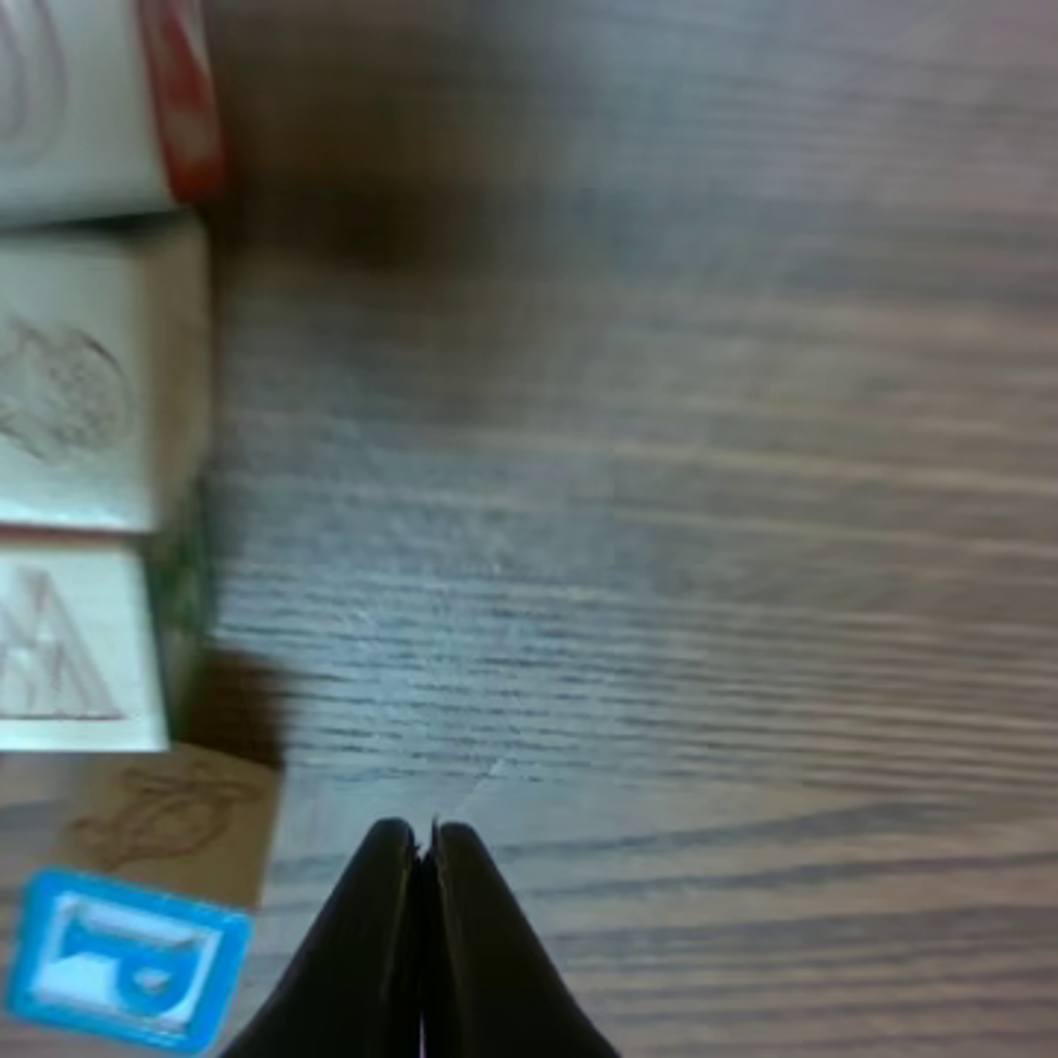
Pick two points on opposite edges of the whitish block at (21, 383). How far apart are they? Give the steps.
Actual size ≈ 2.9 cm
Edge pixels: (19, 239), (24, 524)
Apparent size = √((24 - 19)² + (524 - 239)²) = 285 px
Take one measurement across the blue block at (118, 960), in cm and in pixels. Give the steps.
Actual size ≈ 2.9 cm
Edge pixels: (22, 939), (237, 987)
Apparent size = √((237 - 22)² + (987 - 939)²) = 220 px
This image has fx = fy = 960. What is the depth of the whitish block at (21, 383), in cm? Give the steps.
Distance = focal length × actual size / apparent size = 960 × 2.9 / 285 = 9.8 cm
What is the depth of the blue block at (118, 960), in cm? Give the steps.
Distance = focal length × actual size / apparent size = 960 × 2.9 / 220 = 12.7 cm
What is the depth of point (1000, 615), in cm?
13.8
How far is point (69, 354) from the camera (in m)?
0.093
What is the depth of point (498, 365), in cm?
12.3
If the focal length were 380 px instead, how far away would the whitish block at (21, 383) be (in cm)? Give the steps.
Distance = focal length × actual size / apparent size = 380 × 2.9 / 285 = 3.9 cm
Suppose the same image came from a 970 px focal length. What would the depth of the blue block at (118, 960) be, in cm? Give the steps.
Distance = focal length × actual size / apparent size = 970 × 2.9 / 220 = 12.8 cm
